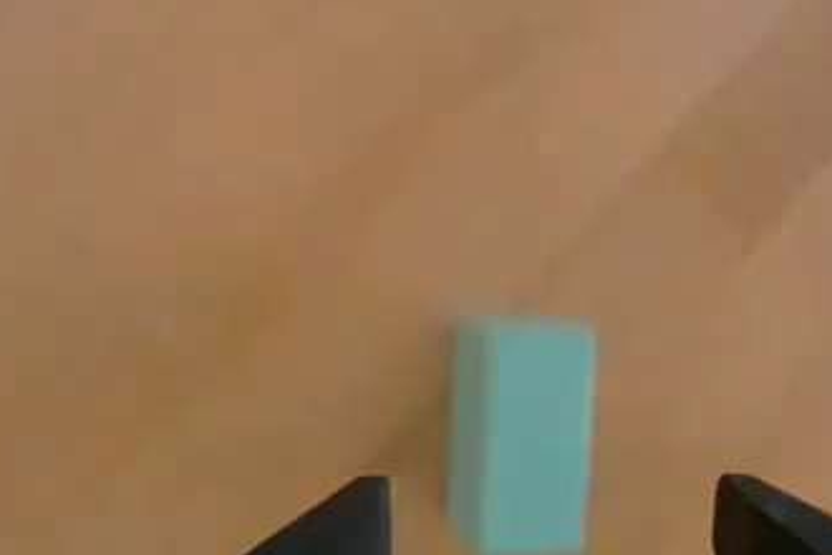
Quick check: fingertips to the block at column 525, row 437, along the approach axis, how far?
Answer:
~10.7 cm
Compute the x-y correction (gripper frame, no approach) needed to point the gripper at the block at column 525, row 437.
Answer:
right 0.6 cm, down 3.7 cm
